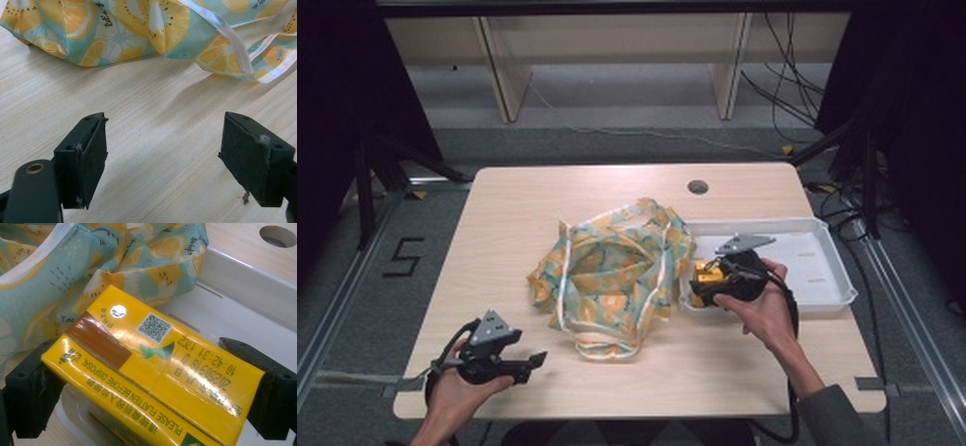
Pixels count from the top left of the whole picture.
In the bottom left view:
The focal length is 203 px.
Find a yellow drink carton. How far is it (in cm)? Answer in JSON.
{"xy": [153, 363], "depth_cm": 6.8}
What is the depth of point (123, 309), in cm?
7.7
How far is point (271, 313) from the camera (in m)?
0.21
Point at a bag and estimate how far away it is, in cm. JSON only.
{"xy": [19, 292], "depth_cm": 10.9}
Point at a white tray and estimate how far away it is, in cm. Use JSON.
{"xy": [250, 296], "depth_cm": 20.9}
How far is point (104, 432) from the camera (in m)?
0.15
